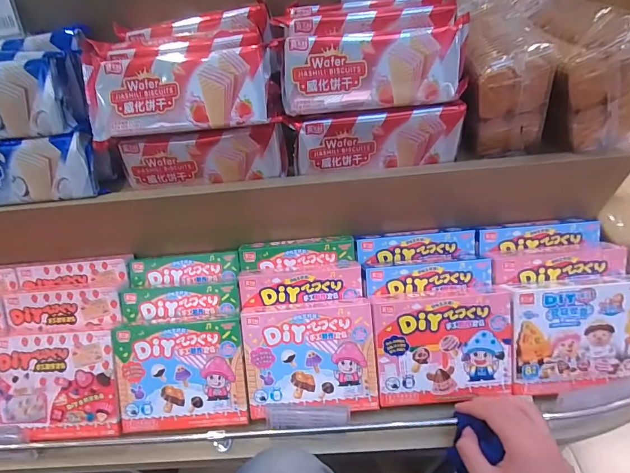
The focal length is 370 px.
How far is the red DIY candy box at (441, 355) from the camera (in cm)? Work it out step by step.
Opposite edges: (374, 348), (513, 348)
Real size ≈ 16.3 cm
Size in the image = 513 - 374 = 139 px
Depth = focal length * real size / size in the image = 370 * 16.3 / 139 = 43.4 cm
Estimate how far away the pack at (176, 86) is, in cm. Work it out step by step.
Opposite edges: (85, 92), (267, 92)
Real size ≈ 20.0 cm
Size in the image = 267 - 85 = 182 px
Depth = focal length * real size / size in the image = 370 * 20.0 / 182 = 40.7 cm
